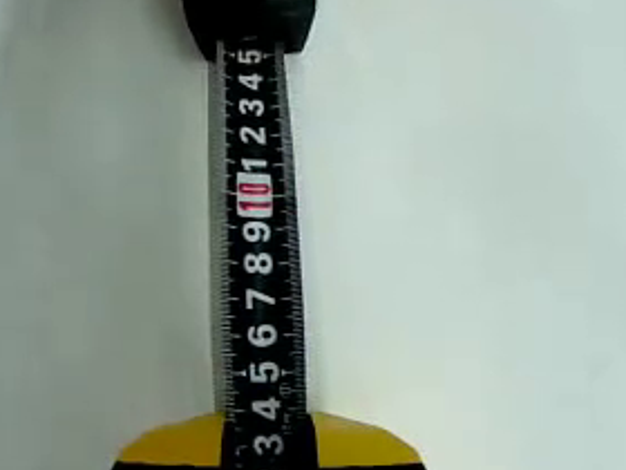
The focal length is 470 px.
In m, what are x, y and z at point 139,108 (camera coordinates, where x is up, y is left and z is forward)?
(0.044, 0.061, 0.154)

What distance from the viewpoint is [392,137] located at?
15.6 cm

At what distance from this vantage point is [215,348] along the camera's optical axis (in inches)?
5.05

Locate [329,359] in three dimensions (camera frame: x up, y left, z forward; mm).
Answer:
(-37, -5, 137)

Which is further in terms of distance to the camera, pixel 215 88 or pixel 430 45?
pixel 430 45

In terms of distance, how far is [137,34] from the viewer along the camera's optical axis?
16.2cm

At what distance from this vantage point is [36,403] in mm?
127

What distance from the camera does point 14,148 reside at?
0.486 feet

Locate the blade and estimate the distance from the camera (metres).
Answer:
(260, 202), 0.133 metres

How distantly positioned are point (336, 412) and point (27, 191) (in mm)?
127

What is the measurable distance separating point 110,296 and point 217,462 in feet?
0.241

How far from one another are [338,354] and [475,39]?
5.10 inches

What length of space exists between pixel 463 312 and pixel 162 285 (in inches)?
3.69

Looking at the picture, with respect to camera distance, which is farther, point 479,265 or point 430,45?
point 430,45

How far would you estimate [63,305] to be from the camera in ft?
0.445

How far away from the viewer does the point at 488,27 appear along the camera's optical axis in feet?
0.562

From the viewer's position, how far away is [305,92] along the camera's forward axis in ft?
0.519

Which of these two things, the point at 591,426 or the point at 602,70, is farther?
the point at 602,70
